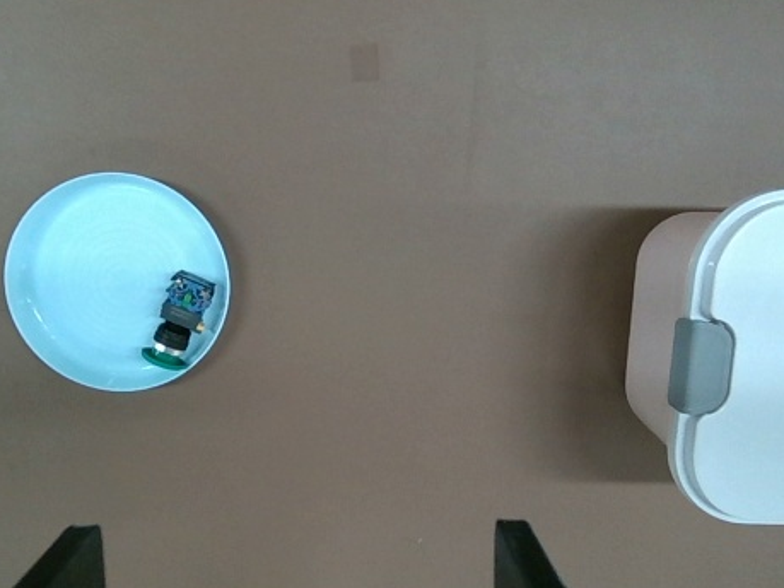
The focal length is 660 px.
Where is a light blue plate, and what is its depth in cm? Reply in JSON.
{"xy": [94, 252], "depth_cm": 55.8}
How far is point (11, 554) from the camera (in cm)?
60.6
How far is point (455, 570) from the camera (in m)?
0.627
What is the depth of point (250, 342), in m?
0.581
